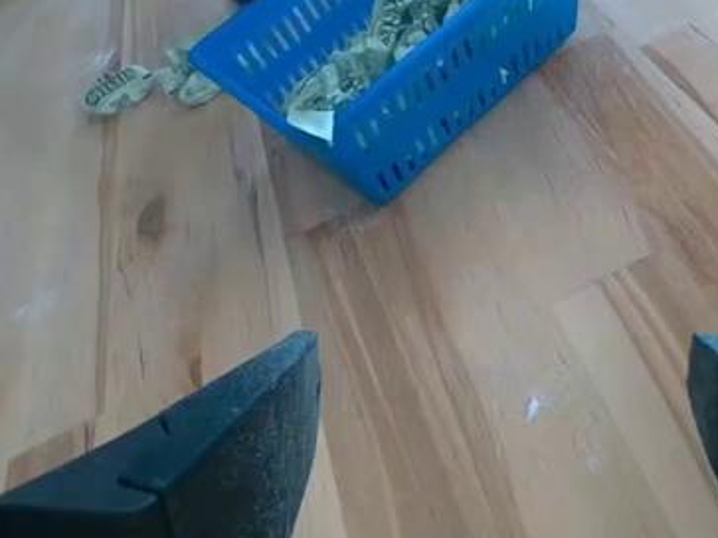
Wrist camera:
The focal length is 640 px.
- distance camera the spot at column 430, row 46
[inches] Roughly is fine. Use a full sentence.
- Measured from the camera, the spot at column 430, row 46 is 10 inches away.
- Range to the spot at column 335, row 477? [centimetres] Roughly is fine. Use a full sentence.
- The camera sees the spot at column 335, row 477 at a depth of 21 centimetres.
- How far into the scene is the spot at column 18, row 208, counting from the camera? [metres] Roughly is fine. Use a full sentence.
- From the lens, the spot at column 18, row 208 is about 0.40 metres away.
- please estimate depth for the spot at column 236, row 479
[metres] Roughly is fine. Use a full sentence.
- The spot at column 236, row 479 has a depth from the camera of 0.08 metres.
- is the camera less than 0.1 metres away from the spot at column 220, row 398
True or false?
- true
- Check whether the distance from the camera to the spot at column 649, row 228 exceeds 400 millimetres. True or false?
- false
